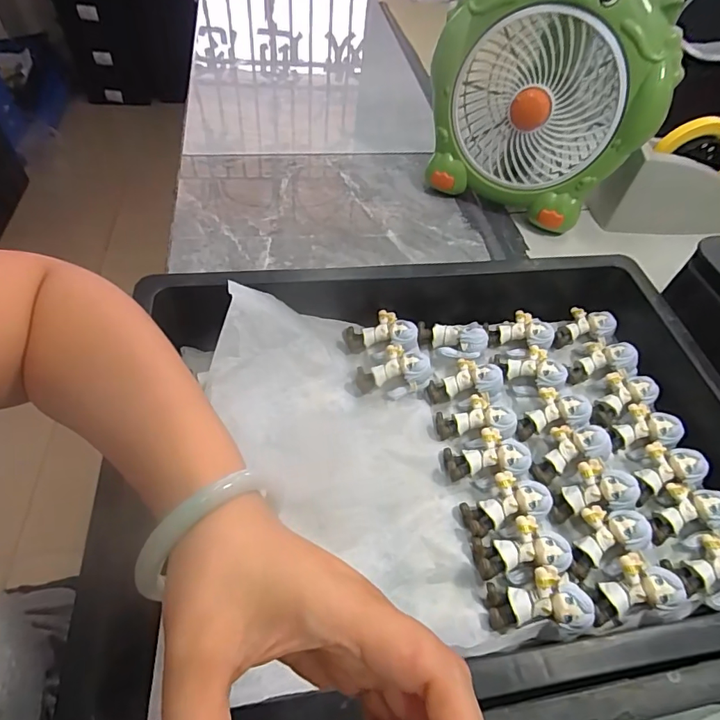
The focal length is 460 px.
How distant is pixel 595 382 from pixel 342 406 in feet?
0.750

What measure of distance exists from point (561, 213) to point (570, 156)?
0.065 metres

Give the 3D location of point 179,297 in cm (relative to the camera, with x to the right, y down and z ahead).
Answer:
(-14.5, -5.1, 36.8)

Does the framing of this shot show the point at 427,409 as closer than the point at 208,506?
No

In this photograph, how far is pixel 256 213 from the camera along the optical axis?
0.574 metres

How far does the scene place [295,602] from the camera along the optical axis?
144 millimetres

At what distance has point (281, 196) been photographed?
60.2cm

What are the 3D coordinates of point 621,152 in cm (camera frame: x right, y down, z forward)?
(28.5, -22.6, 49.8)

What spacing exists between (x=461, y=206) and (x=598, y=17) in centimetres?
23.4

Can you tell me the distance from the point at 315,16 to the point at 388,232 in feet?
7.956

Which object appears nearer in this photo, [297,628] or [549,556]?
[297,628]

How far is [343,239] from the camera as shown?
56.4 cm

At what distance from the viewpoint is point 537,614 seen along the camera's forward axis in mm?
283

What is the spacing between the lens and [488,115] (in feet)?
1.908

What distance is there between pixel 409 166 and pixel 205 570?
2.059 ft

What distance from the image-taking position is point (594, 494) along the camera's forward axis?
1.088 ft

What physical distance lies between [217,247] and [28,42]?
2.303m

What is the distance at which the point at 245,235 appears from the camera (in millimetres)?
553

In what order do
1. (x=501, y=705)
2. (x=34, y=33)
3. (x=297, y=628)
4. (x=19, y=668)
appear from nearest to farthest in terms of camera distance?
1. (x=297, y=628)
2. (x=19, y=668)
3. (x=501, y=705)
4. (x=34, y=33)

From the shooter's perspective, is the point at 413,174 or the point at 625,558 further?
the point at 413,174

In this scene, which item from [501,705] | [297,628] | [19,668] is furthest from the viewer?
[501,705]

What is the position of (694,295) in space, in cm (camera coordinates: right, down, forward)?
(31.3, -6.1, 42.9)

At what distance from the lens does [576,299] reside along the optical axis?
1.479 feet
